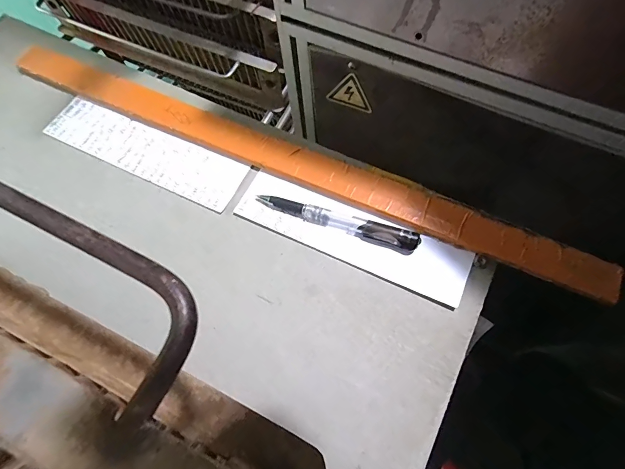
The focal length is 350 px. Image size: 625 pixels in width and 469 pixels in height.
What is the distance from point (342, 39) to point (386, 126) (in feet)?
0.32

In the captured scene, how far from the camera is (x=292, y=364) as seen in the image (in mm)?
272

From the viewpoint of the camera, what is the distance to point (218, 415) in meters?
0.14

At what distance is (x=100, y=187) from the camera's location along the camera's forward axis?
1.121ft

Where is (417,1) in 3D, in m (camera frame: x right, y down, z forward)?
(0.071, -0.157, 0.232)

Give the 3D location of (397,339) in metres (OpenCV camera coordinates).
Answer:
(0.068, 0.083, 0.271)

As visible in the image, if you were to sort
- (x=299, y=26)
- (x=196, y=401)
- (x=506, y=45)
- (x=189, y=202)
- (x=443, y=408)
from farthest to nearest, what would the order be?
(x=189, y=202)
(x=299, y=26)
(x=443, y=408)
(x=506, y=45)
(x=196, y=401)

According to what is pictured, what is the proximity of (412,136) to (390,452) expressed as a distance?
0.28 metres

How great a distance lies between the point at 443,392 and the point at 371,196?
0.17 meters

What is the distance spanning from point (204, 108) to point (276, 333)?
234 millimetres

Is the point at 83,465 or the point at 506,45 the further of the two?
the point at 506,45

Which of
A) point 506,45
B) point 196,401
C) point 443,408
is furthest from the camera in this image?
point 443,408

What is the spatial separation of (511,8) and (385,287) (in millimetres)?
209

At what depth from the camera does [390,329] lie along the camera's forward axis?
0.28m

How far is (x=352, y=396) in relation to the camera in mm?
262

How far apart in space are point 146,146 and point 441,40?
0.28m

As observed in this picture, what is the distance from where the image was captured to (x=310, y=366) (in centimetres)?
27.1

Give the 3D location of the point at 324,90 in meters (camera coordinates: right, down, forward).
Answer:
(0.013, -0.146, 0.355)

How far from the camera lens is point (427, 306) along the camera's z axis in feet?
0.92

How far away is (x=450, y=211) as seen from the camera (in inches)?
11.69

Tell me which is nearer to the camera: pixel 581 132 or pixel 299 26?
pixel 581 132

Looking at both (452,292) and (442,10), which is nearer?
(442,10)

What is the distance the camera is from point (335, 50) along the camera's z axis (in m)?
0.30
